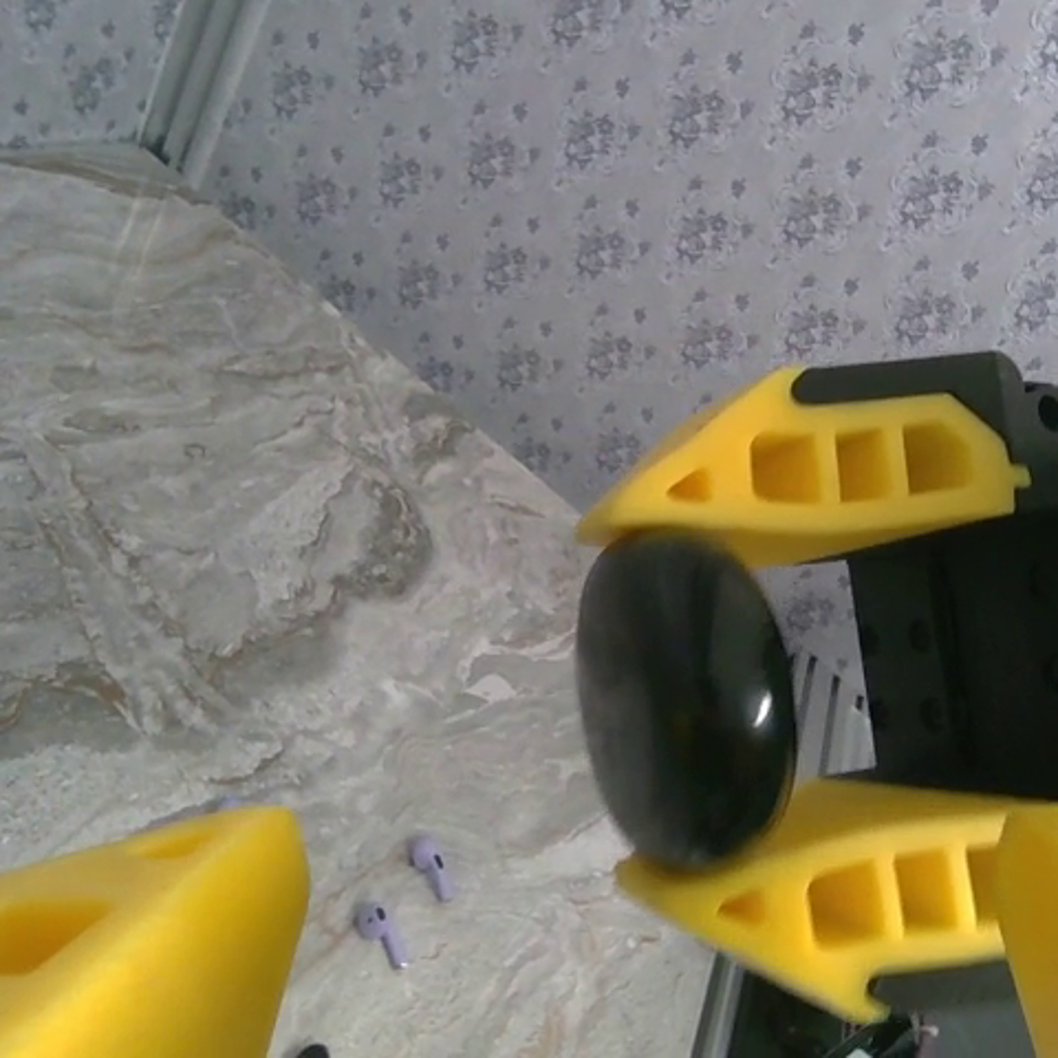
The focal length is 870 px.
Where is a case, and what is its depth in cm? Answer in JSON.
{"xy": [682, 695], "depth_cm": 10.2}
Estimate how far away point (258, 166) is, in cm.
78.4
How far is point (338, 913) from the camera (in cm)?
39.8
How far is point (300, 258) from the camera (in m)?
0.814
